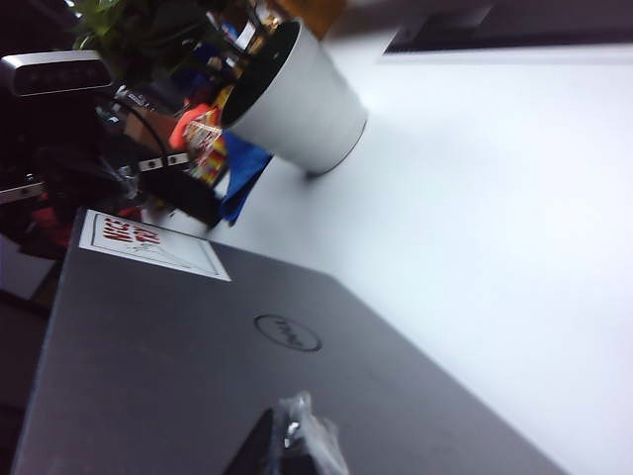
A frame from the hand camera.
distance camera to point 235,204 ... 30 in
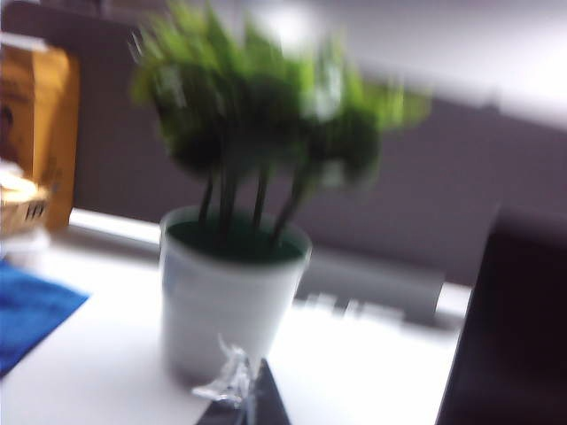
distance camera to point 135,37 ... 25 in
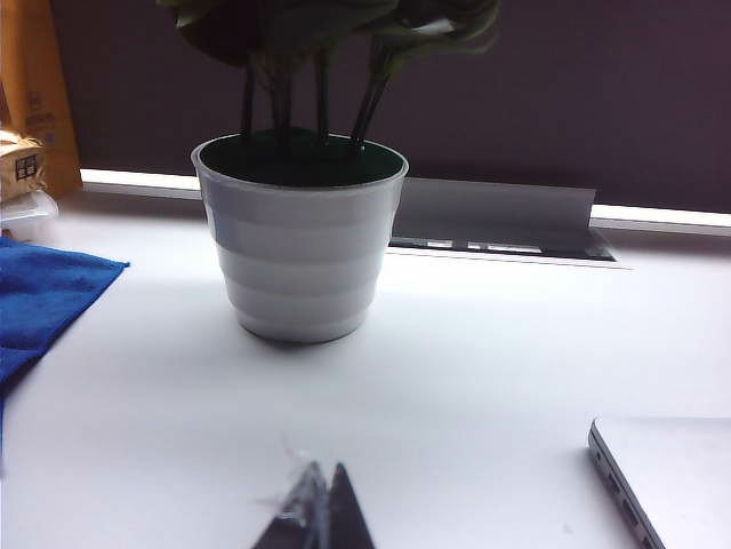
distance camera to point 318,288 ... 15 in
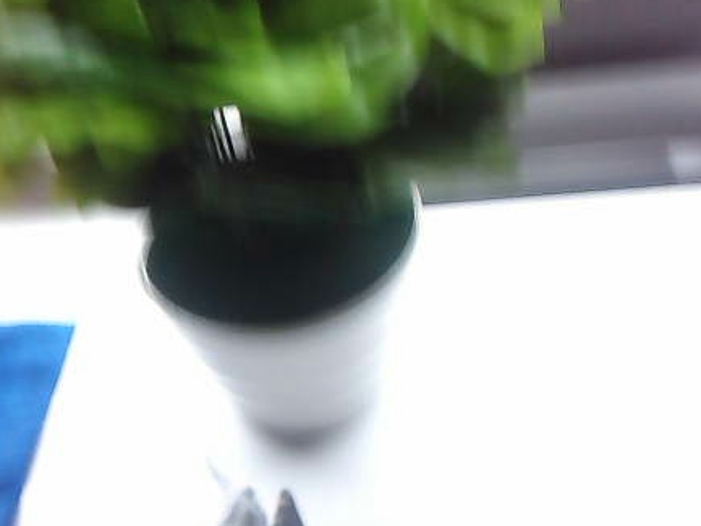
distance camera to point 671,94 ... 24 in
